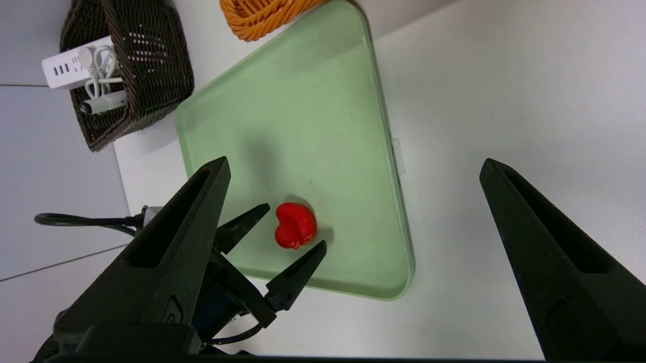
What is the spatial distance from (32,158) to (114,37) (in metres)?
0.53

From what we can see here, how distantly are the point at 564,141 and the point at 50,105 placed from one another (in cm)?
96.5

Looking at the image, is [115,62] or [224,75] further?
[115,62]

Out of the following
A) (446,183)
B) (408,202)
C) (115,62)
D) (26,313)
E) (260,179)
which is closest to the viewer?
(446,183)

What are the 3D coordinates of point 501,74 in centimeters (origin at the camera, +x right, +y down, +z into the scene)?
(11.4, -7.1, 21.1)

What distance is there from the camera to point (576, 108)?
0.19 m

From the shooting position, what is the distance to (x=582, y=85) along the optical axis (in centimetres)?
18.5

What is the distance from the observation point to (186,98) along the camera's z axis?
49.4 centimetres

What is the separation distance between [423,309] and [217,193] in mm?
236

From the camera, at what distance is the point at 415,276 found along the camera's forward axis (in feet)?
0.93

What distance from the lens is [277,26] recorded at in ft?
0.75

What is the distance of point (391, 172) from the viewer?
27.5cm

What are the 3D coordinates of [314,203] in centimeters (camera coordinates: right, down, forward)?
(-1.2, 2.1, 34.9)

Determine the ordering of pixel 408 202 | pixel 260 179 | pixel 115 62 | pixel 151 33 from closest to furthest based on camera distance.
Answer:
pixel 408 202
pixel 260 179
pixel 151 33
pixel 115 62

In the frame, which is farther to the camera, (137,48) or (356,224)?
(137,48)

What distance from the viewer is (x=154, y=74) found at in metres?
0.43

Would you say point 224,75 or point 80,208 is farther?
point 80,208

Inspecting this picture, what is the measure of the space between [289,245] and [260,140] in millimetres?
136

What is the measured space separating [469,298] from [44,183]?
2.895 ft

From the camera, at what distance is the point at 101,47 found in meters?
0.48

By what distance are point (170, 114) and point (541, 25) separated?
0.54 m

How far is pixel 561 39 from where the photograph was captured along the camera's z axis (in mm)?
187

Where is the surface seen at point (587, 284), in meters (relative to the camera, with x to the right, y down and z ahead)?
(0.050, 0.019, 0.062)
